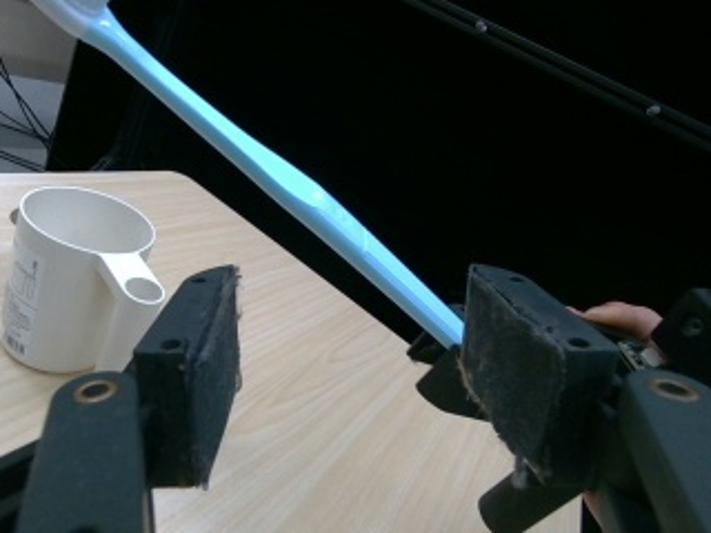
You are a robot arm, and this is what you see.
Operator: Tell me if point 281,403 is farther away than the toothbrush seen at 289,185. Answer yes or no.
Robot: yes
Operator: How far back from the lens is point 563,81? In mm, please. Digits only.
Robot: 951
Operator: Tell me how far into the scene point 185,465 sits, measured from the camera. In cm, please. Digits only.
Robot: 7.0
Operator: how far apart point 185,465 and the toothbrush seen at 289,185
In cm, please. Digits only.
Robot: 7.2
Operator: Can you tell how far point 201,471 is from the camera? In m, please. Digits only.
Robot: 0.072
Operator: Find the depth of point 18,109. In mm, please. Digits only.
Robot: 1752
